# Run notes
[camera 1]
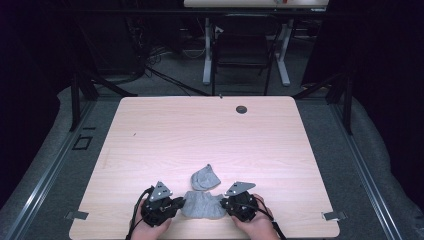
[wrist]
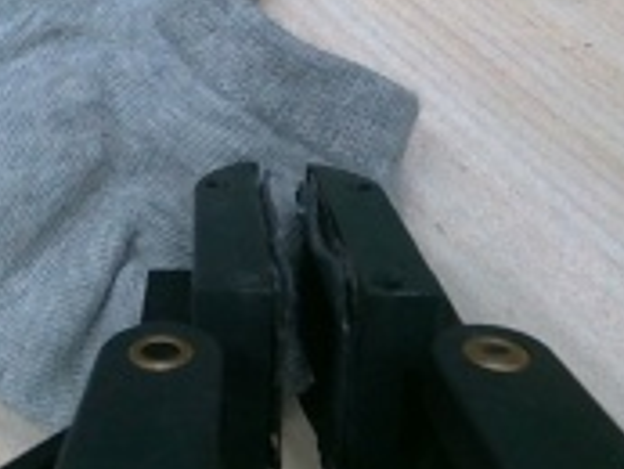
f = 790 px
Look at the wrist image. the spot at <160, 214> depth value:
0.101 metres.
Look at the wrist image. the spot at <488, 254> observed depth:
0.119 metres.
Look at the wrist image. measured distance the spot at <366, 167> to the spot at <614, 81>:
0.051 metres.
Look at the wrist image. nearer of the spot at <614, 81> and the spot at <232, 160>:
The spot at <232, 160>.
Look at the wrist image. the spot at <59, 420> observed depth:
0.093 metres.
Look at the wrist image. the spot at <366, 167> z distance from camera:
0.104 metres.
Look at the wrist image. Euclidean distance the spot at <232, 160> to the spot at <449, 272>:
0.037 metres.
